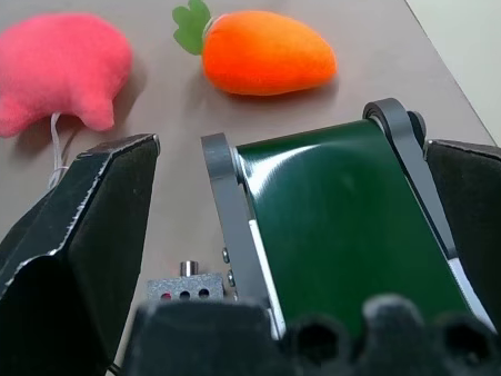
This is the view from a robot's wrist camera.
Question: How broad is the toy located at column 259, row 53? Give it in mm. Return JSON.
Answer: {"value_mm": 60}

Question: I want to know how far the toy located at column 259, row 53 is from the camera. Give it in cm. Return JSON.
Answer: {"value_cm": 29.8}

